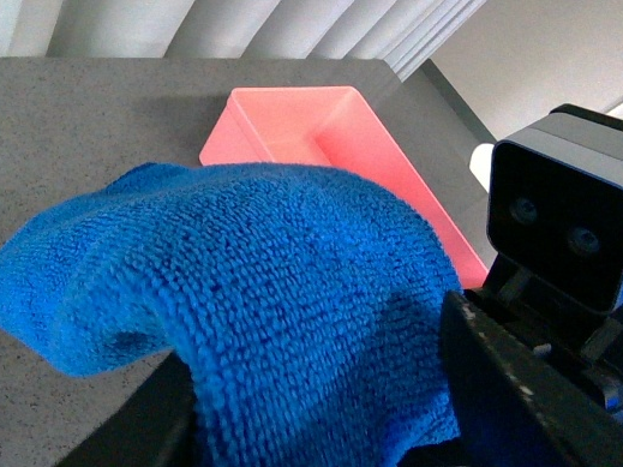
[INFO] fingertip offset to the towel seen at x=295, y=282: left 0.3 inches, up 0.6 inches, back 0.3 inches
